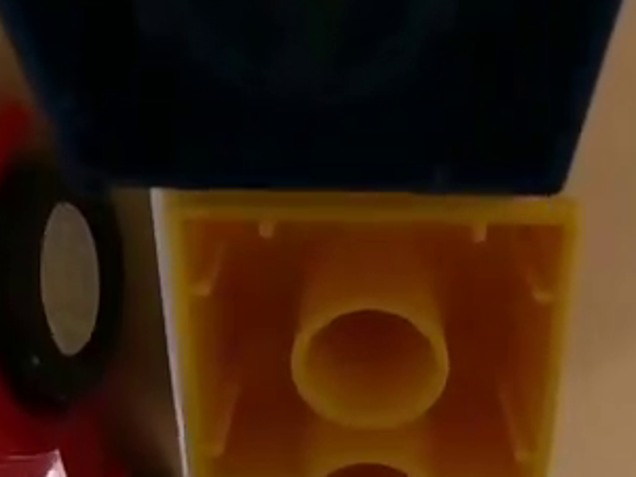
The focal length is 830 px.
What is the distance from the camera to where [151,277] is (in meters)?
0.105

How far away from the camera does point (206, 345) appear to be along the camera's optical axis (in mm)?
70

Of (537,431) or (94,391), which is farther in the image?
(94,391)

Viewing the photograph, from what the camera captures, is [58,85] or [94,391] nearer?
[58,85]

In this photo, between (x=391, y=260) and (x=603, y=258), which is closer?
(x=391, y=260)

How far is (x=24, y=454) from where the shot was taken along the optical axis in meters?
0.088

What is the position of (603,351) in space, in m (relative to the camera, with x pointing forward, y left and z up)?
(0.104, -0.037, -0.015)

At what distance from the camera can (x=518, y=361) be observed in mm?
69

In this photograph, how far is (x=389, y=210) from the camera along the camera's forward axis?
2.52 inches

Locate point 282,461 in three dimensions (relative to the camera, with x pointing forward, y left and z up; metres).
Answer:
(0.072, 0.003, -0.020)

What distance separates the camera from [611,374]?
0.106 metres

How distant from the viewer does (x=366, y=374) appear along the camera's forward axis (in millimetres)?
70

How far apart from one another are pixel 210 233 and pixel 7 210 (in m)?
0.027

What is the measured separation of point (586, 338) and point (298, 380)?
5.2cm

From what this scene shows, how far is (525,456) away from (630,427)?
4.6 cm

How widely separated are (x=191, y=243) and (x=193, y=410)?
1.5 cm

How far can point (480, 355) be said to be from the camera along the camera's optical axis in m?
0.070

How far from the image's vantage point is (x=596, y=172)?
9.5 cm

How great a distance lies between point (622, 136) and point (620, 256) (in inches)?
0.61

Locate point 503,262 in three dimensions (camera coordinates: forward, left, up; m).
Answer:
(0.067, -0.015, -0.002)

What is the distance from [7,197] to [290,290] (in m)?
0.032
